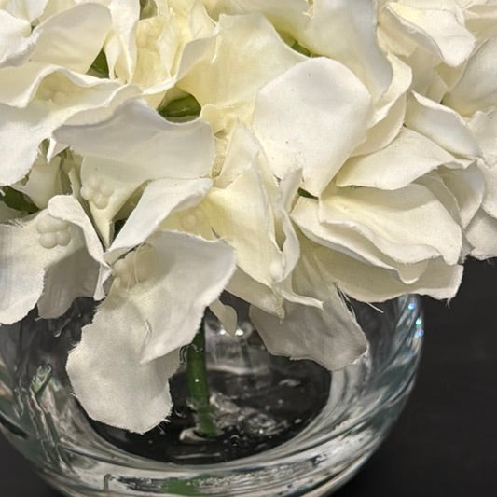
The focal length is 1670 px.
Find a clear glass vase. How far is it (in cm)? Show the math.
Position in the image: (178, 456)
Edge pixels: (0, 426), (396, 417)
Apparent size = sqrt((396 - 0)^2 + (426 - 417)^2) = 396 px
Actual size ≈ 9.9 cm
Depth = focal length * actual size / apparent size = 1670 * 9.9 / 396 = 41.8 cm
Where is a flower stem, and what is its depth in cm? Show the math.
Position in the image: (200, 385)
Edge pixels: (200, 320), (205, 436)
Apparent size = sqrt((205 - 200)^2 + (436 - 320)^2) = 116 px
Actual size ≈ 2.9 cm
Depth = focal length * actual size / apparent size = 1670 * 2.9 / 116 = 41.8 cm
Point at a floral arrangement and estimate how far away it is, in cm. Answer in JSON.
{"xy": [193, 103], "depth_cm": 35.2}
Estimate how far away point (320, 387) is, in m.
0.440
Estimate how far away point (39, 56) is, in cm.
33.8
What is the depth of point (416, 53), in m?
0.347
